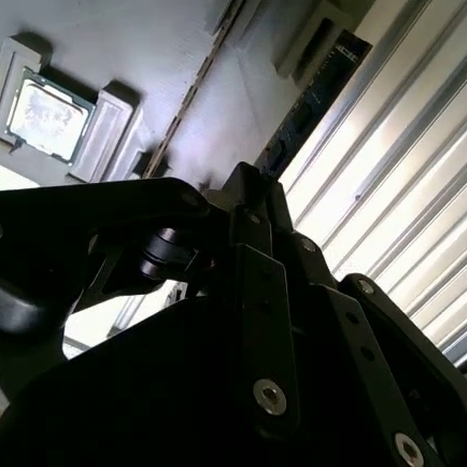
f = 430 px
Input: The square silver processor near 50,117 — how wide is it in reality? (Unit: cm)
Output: 3.6 centimeters
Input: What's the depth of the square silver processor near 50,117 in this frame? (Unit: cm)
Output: 20.7 centimeters
